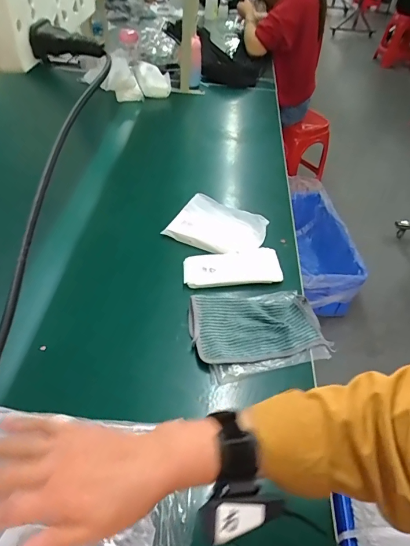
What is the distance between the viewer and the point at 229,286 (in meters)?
0.722

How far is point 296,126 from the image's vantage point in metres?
1.814

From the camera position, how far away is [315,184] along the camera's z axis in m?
1.873

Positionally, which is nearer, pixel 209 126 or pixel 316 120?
pixel 209 126

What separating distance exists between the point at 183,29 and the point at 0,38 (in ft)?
3.959

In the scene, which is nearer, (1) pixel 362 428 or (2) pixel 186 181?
(1) pixel 362 428

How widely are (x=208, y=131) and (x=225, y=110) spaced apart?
0.087m

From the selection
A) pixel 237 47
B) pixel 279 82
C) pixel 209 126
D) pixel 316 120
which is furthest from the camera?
pixel 316 120

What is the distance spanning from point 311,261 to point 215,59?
1018 millimetres

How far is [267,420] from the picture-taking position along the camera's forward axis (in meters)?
0.340

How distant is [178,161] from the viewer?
1.287 meters

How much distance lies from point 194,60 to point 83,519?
138.9 cm

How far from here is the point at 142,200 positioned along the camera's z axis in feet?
4.160

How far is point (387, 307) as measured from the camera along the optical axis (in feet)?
6.035

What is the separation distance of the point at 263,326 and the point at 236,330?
0.049 metres

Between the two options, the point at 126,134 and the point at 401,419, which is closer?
the point at 401,419

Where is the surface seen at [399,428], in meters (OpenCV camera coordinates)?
(0.155, 0.124, 0.305)

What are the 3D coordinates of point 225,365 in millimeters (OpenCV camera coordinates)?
(33, 147, 606)

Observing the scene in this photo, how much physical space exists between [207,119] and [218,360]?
930 millimetres

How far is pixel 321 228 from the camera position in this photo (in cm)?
193.3

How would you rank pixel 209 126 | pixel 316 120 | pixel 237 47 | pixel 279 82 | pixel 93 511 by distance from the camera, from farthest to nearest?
pixel 316 120 > pixel 237 47 > pixel 279 82 > pixel 209 126 > pixel 93 511

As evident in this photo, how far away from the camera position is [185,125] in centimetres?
129.4

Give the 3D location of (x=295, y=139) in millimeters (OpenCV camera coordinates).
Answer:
(451, -667, 1905)
